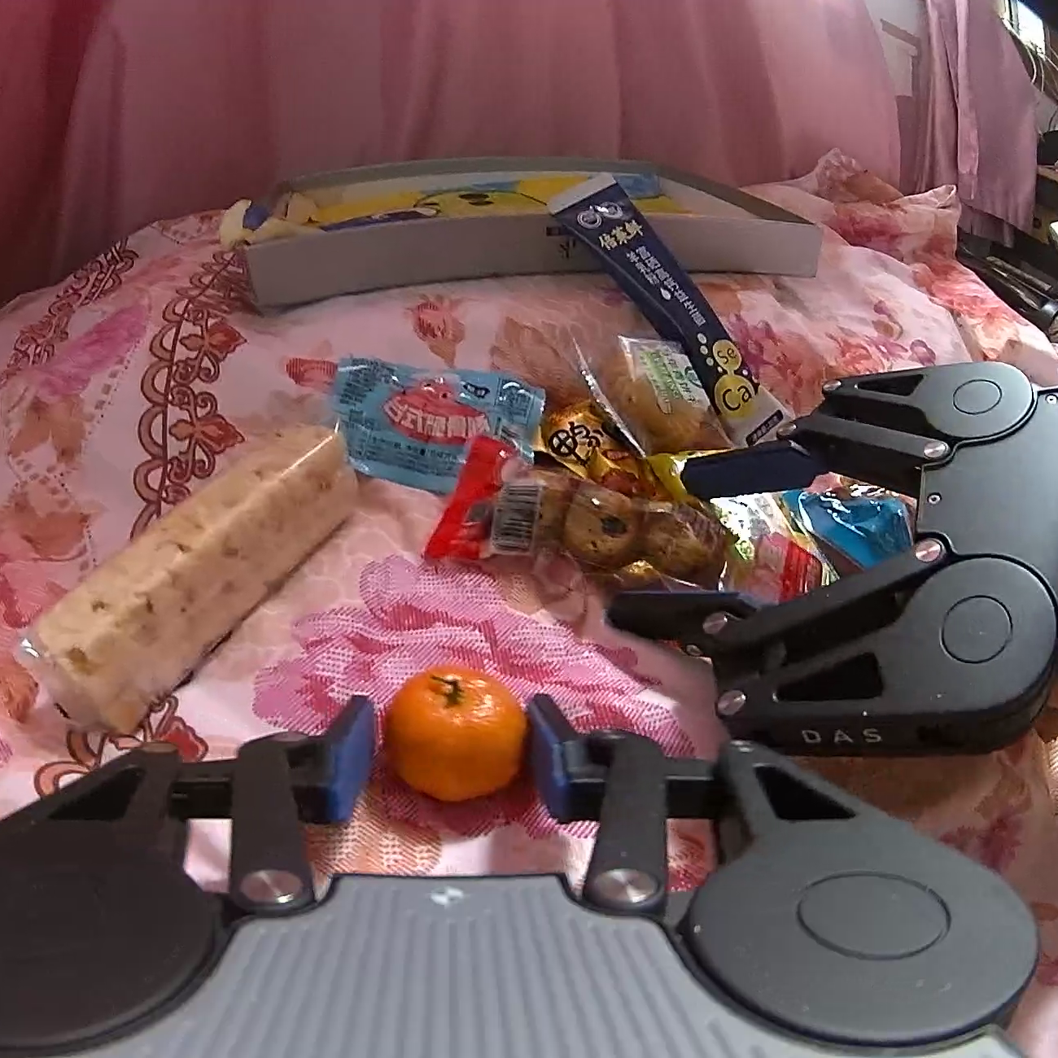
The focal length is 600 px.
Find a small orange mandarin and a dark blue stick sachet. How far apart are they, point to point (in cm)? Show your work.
Small orange mandarin: at (455, 733), depth ≈ 13.5 cm
Dark blue stick sachet: at (665, 286), depth ≈ 25.9 cm
Offset across the image ≈ 20.4 cm
Depth offset = 25.9 - 13.5 = 12.4 cm
Total distance = √(offset across the image² + depth offset²) = √(20.4² + 12.4²) = 23.9 cm
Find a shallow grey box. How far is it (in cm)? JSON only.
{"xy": [510, 245], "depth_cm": 27.7}
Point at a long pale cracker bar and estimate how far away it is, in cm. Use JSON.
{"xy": [201, 579], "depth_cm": 17.2}
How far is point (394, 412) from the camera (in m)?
0.240
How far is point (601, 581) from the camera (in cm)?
20.4
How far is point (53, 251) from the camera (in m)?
0.460
